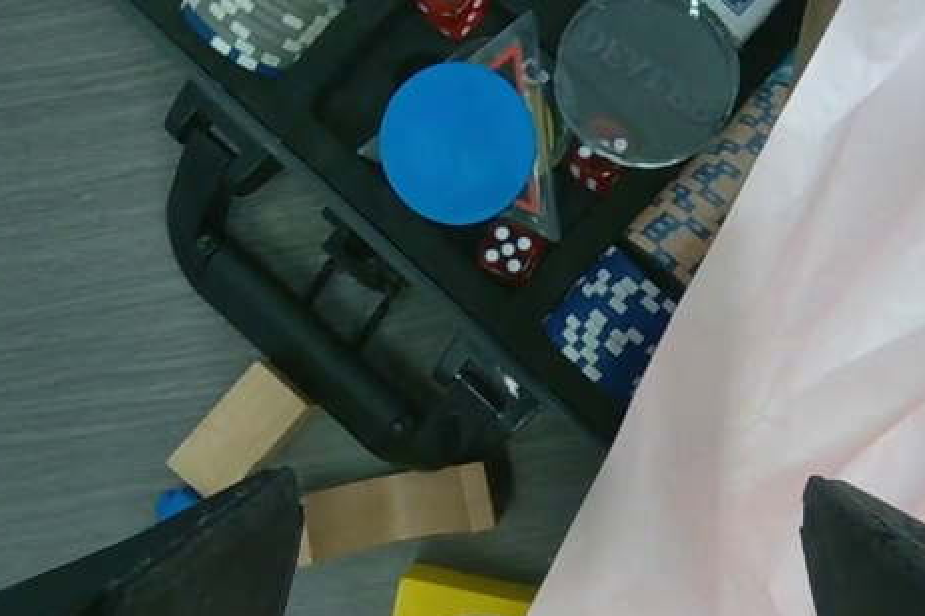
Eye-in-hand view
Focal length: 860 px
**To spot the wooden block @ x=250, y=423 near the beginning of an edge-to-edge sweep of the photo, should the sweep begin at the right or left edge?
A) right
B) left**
B

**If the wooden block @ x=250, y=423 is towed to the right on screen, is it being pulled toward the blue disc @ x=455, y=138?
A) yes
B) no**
A

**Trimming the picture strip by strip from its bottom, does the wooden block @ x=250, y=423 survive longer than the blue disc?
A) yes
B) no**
B

